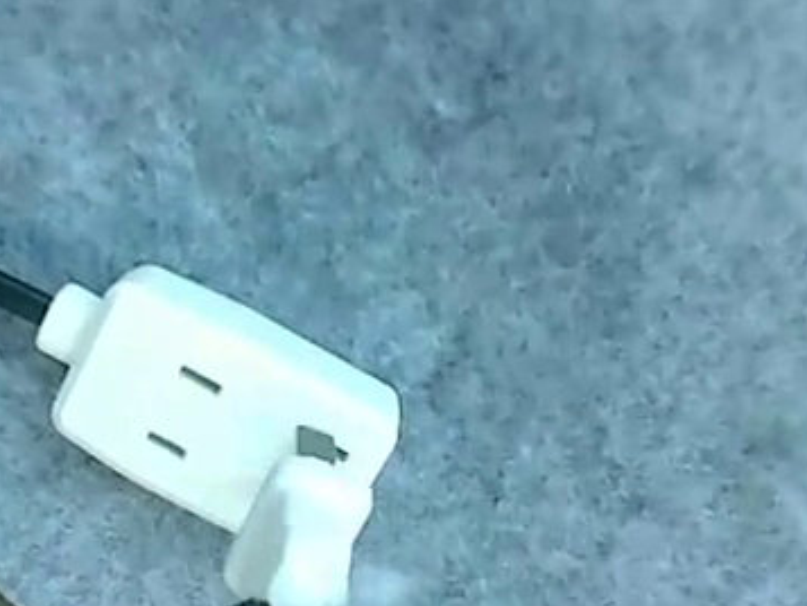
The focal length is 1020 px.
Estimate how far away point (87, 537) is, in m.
0.18
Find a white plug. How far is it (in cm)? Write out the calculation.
Position in the image: (186, 394)
Edge pixels: (158, 494), (256, 313)
Size in pixels = sqrt((256 - 158)**2 + (494 - 313)**2) = 206 px
Real size ~ 3.2 cm
Depth = focal length * real size / size in pixels = 1020 * 3.2 / 206 = 15.8 cm
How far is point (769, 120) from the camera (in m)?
0.15
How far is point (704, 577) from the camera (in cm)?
17.9
